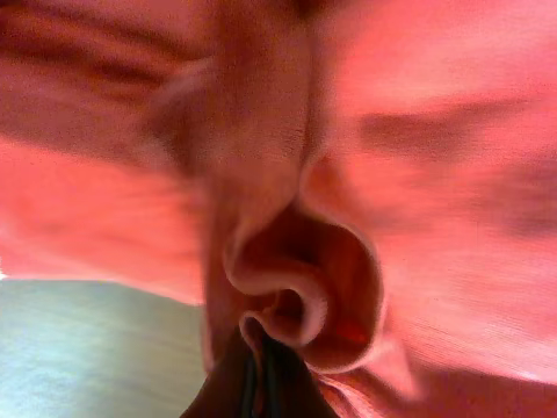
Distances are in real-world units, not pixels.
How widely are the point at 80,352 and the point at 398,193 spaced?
15.8 centimetres

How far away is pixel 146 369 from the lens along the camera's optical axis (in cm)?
17.0

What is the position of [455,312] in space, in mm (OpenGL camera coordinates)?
(59, -35, -128)

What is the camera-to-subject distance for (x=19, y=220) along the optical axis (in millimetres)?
121

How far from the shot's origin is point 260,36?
92 mm

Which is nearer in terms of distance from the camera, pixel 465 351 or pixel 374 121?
pixel 374 121

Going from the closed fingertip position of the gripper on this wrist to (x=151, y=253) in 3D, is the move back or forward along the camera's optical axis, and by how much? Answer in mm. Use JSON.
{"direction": "forward", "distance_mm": 31}

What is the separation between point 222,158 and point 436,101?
0.06 meters

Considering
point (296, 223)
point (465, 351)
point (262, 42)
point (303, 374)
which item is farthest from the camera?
point (465, 351)

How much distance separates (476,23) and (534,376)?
0.12 m

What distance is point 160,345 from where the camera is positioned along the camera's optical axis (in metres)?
0.16

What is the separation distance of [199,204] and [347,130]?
0.05 meters

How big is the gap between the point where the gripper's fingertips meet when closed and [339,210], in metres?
0.04

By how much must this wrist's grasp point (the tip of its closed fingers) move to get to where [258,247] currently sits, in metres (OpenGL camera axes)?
(-0.001, 0.023, -0.020)

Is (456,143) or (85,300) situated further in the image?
(85,300)

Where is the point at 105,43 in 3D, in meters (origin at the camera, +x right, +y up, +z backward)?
(-0.046, 0.044, -0.097)

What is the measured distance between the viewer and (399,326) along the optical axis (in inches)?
5.22

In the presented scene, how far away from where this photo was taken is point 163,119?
0.336ft

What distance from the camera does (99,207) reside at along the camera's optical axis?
11.7cm

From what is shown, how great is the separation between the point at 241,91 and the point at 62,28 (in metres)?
0.05

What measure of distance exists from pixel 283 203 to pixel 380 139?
32 mm

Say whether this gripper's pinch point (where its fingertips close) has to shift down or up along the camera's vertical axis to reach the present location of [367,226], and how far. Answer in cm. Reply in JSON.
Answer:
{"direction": "up", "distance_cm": 2.9}

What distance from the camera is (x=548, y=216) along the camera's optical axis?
10.9 centimetres

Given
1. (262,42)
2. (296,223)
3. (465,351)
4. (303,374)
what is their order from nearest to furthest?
(303,374) → (262,42) → (296,223) → (465,351)

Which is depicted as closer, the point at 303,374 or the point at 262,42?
the point at 303,374

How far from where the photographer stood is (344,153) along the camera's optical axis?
0.343 ft

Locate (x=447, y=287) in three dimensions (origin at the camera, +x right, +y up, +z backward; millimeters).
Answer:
(54, -25, -123)
